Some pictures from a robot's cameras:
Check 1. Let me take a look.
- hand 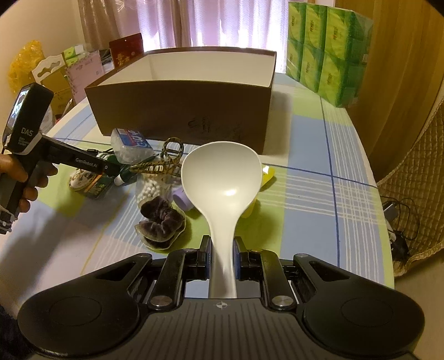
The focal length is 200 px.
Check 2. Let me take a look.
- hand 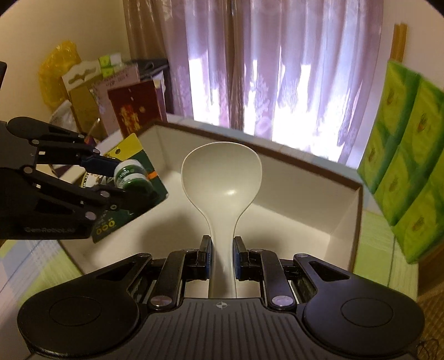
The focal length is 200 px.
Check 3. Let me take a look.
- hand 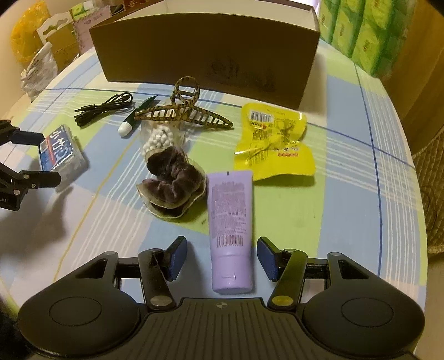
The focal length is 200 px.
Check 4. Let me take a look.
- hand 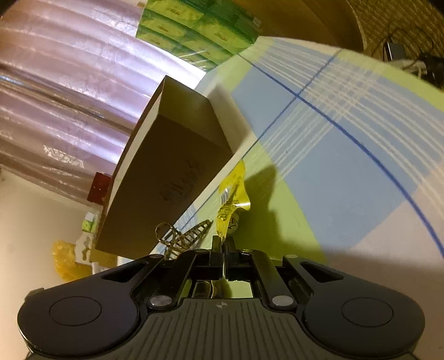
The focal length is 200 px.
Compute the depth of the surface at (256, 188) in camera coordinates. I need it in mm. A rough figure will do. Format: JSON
{"value_mm": 233}
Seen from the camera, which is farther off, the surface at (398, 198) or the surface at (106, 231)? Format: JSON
{"value": "surface at (106, 231)"}
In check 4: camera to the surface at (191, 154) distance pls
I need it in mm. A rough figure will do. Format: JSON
{"value_mm": 277}
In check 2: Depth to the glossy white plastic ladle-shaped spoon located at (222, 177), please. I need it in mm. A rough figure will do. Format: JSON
{"value_mm": 170}
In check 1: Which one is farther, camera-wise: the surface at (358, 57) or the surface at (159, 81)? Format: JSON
{"value": "surface at (358, 57)"}
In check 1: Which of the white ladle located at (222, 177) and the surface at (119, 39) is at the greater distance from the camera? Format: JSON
{"value": "surface at (119, 39)"}
